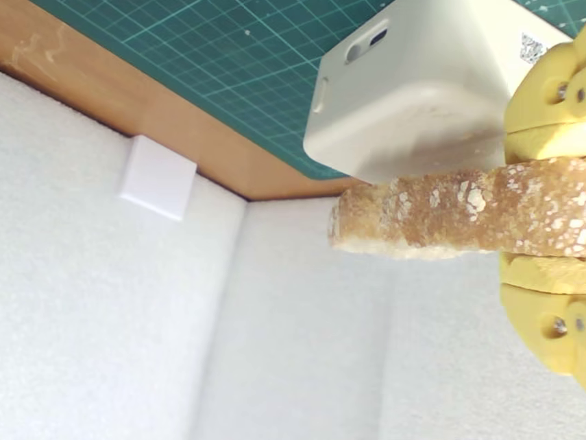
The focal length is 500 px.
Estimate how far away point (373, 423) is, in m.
0.42
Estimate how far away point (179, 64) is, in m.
0.36
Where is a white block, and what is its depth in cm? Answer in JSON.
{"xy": [160, 171], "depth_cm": 54.0}
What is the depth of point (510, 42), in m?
0.23
